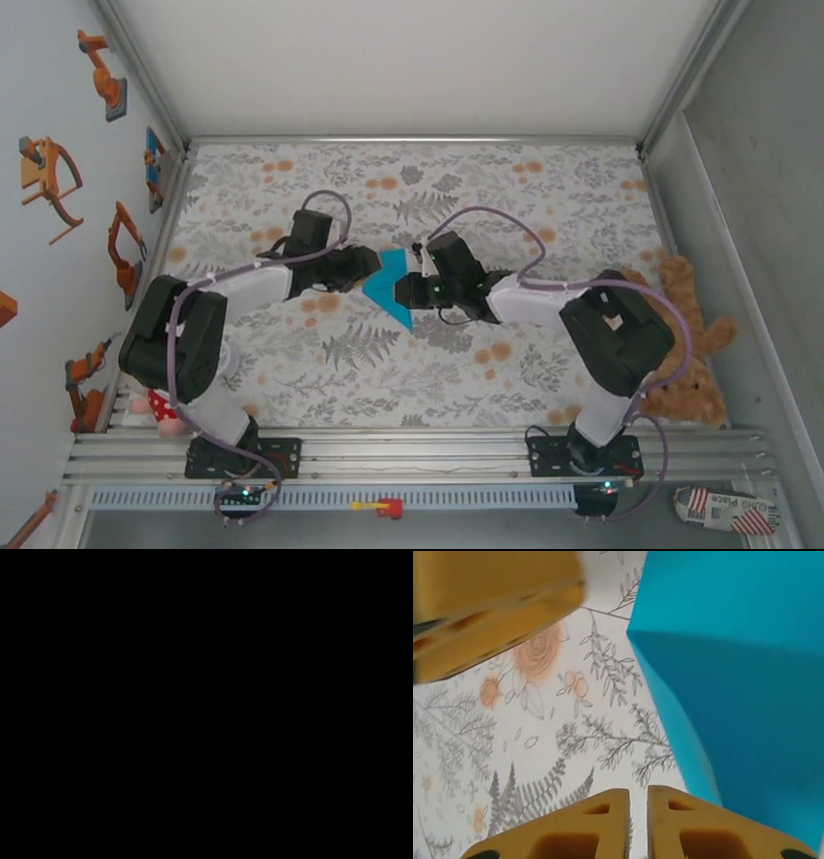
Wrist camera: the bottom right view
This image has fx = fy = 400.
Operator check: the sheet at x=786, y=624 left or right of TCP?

right

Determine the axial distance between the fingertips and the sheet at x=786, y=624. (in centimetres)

5.7

